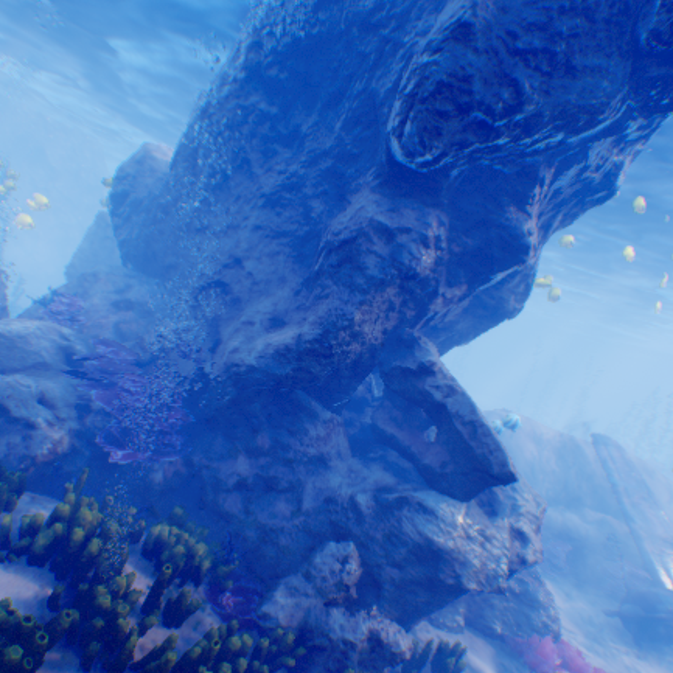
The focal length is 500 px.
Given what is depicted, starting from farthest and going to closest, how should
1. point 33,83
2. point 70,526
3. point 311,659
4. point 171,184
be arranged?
point 33,83 > point 171,184 > point 311,659 > point 70,526

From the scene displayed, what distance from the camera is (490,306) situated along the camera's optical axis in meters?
12.0

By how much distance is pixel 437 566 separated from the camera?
25.6 feet

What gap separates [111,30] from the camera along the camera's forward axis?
19391 mm

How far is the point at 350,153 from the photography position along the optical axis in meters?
9.87

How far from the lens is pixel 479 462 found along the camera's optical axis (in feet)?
26.3

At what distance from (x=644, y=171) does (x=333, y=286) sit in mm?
13538

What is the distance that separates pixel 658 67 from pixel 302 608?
911 cm

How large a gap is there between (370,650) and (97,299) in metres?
11.2

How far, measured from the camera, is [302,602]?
6.98m

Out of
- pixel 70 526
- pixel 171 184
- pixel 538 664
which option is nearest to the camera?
pixel 70 526

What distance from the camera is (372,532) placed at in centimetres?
806

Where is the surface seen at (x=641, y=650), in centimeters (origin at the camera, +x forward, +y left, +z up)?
(1285, -827, -854)

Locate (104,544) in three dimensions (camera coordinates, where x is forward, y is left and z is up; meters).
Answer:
(6.15, 2.97, -2.68)

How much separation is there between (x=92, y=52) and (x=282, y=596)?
24.1m

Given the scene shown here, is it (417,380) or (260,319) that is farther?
(260,319)

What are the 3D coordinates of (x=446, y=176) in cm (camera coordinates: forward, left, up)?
(872, -187, 268)

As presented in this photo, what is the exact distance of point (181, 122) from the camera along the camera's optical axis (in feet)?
95.5

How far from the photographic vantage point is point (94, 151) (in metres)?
43.2

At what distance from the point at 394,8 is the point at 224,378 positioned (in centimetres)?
692

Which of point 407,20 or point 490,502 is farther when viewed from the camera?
point 490,502

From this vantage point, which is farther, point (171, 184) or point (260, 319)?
point (171, 184)

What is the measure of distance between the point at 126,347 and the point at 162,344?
0.80 meters
